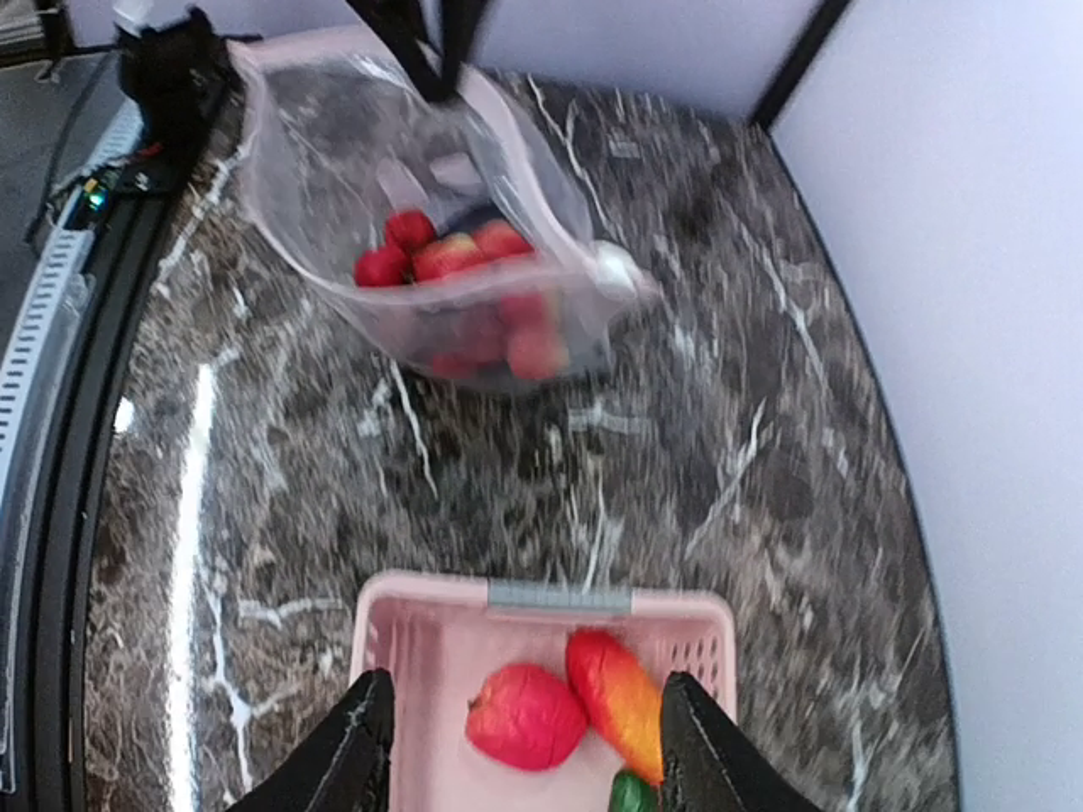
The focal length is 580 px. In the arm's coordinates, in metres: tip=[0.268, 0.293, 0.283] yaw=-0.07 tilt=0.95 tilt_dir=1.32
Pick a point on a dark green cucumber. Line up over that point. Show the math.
Dark green cucumber: pixel (626, 785)
Spot straight below the gripper: (421, 688)
Error right in the picture ≈ 0.126 m
Error up in the picture ≈ -0.065 m
Picture right, in the arm's axes = (cos(yaw), sin(yaw)) = (cos(-0.07), sin(-0.07)) = (0.998, -0.070)
Picture up, in the arm's axes = (-sin(yaw), cos(yaw)) = (0.070, 0.998)
Move = error right · picture right + error up · picture up = 0.126 · (0.998, -0.070) + (-0.065) · (0.070, 0.998) = (0.121, -0.074) m
New position = tip + move = (0.268, 0.293) + (0.121, -0.074) = (0.389, 0.219) m
Length of the move = √(0.121² + (-0.074)²) = 0.142 m
Lined up to begin with (within 0.02 m)? 0.142 ≥ 0.02, so no
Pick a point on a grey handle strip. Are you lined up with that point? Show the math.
Grey handle strip: pixel (505, 592)
Spot straight below the gripper: (421, 688)
Error right in the picture ≈ 0.035 m
Error up in the picture ≈ 0.052 m
Picture right, in the arm's axes = (cos(yaw), sin(yaw)) = (cos(-0.07), sin(-0.07)) = (0.998, -0.070)
Picture up, in the arm's axes = (-sin(yaw), cos(yaw)) = (0.070, 0.998)
Move = error right · picture right + error up · picture up = 0.035 · (0.998, -0.070) + 0.052 · (0.070, 0.998) = (0.039, 0.049) m
New position = tip + move = (0.268, 0.293) + (0.039, 0.049) = (0.307, 0.342) m
Length of the move = √(0.039² + 0.049²) = 0.063 m
Lined up (within 0.02 m)? 0.063 ≥ 0.02, so no
